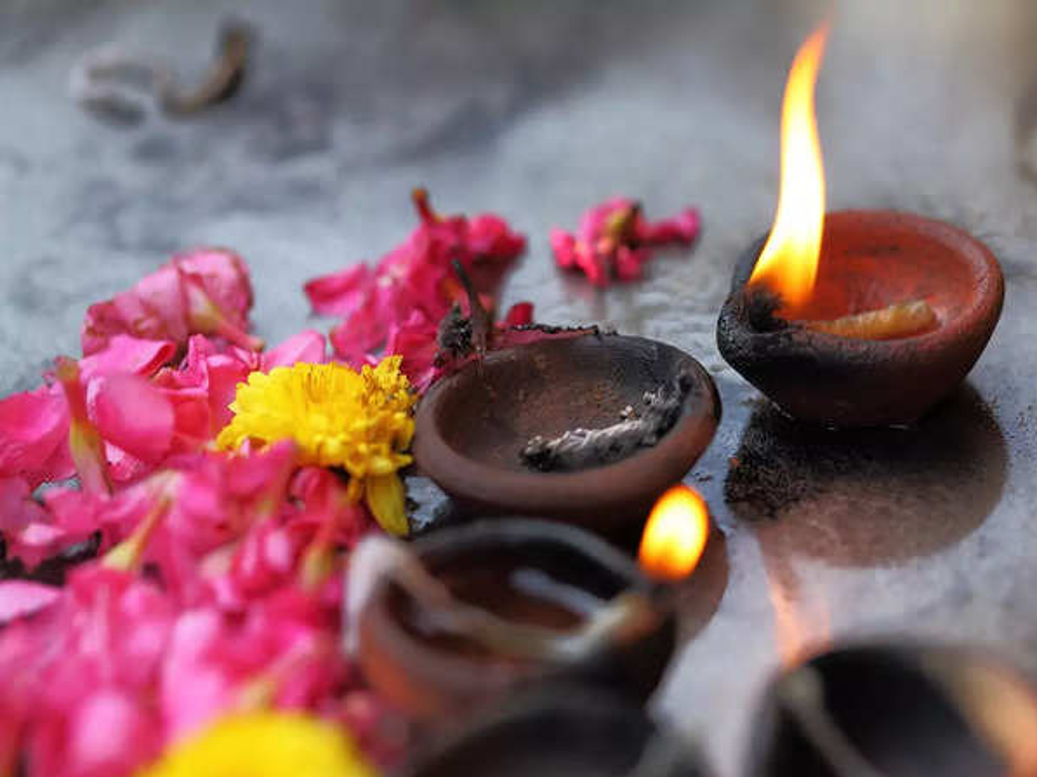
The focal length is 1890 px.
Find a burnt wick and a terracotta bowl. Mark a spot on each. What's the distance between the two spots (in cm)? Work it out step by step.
Burnt wick: at (515, 633), depth ≈ 34.6 cm
Terracotta bowl: at (515, 595), depth ≈ 37.5 cm
Gap in the image plane ≈ 0.5 cm
Depth gap = 37.5 − 34.6 = 2.9 cm
Total distance = √(gap in the image plane² + depth gap²) = √(0.5² + 2.9²) = 2.9 cm
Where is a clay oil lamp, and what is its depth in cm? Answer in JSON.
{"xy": [853, 294], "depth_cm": 46.7}
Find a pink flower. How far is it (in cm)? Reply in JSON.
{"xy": [414, 285], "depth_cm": 47.8}
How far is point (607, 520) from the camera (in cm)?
38.8
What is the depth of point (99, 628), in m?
0.368
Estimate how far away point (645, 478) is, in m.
0.388
